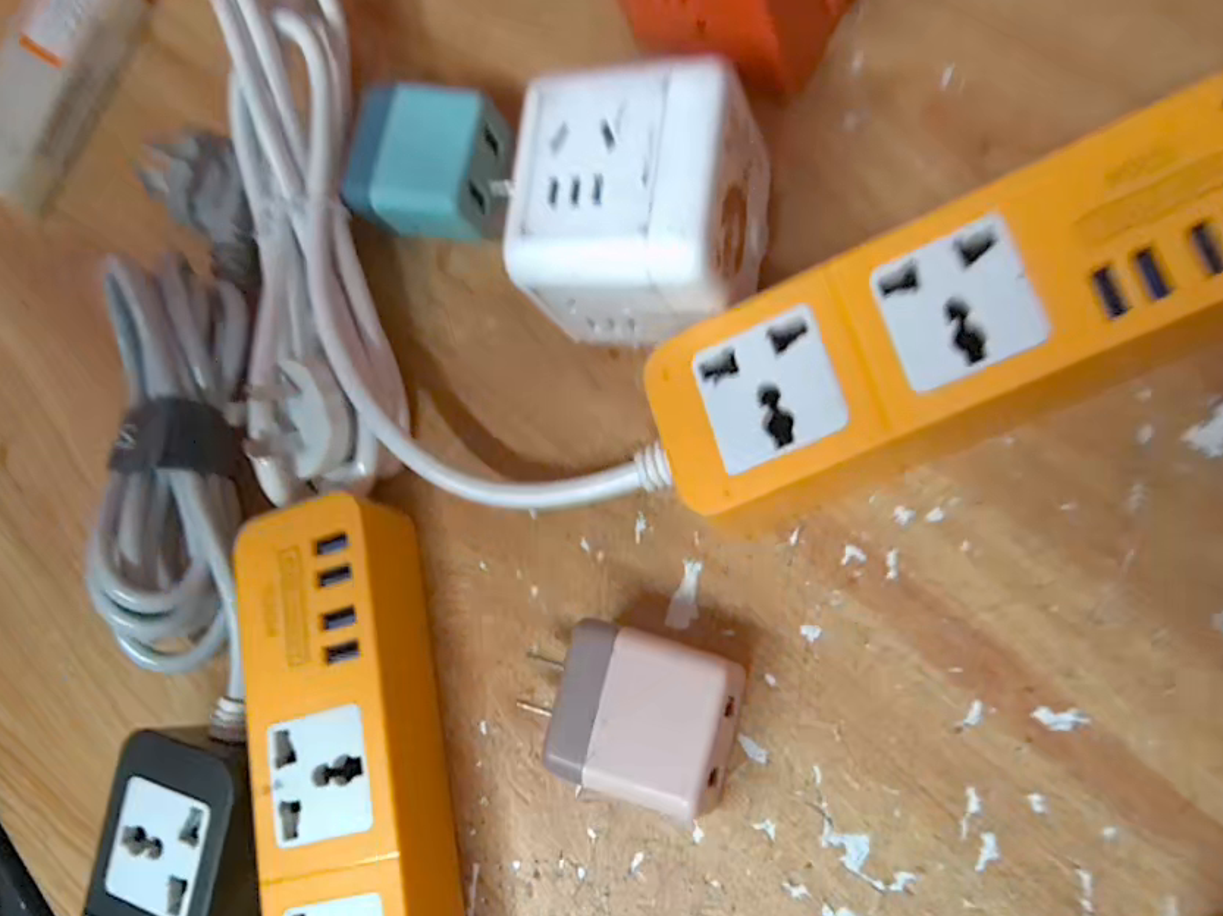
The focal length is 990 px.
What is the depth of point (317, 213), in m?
0.321
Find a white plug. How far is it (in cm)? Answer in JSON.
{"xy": [639, 209], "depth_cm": 24.8}
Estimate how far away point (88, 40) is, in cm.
40.2
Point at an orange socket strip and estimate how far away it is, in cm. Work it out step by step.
Pixel: (356, 833)
Edge pixels: (254, 807), (448, 783)
Span in pixels = √((448 − 254)² + (807 − 783)²) = 195 px
Real span ≈ 5.6 cm
Distance from the camera = focal length × real span ÷ span in pixels = 990 × 5.6 ÷ 195 = 28.4 cm
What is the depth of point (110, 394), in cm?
38.7
